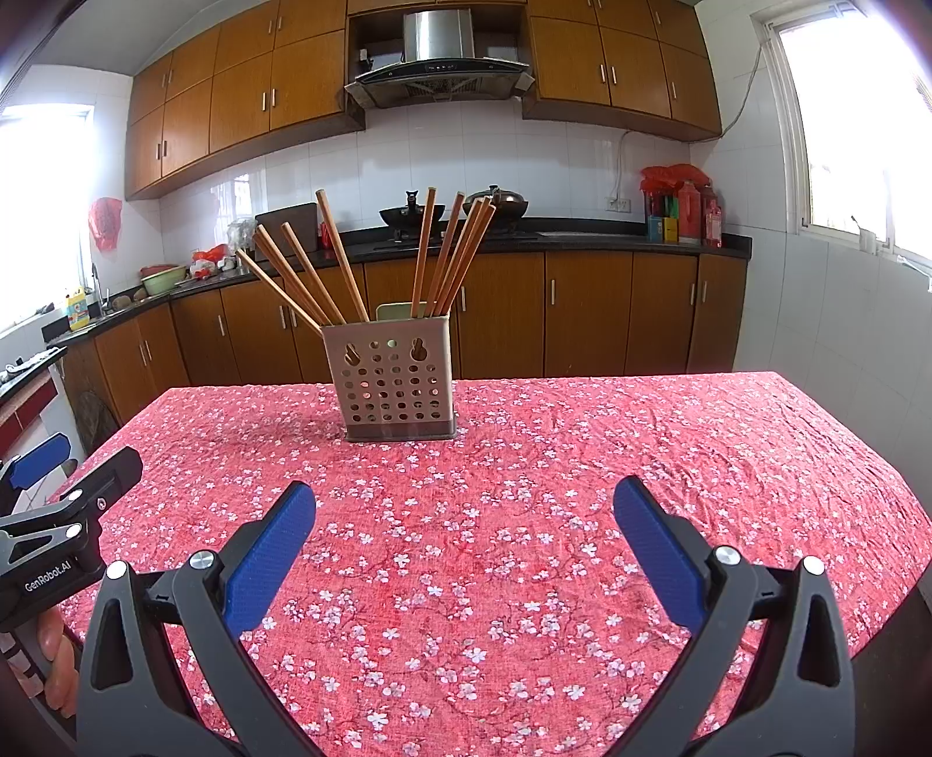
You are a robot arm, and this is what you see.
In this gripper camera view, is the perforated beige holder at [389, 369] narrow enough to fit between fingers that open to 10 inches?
Yes.

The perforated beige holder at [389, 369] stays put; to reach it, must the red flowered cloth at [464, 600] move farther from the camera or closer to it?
farther

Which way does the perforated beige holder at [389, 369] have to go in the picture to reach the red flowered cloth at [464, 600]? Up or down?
down

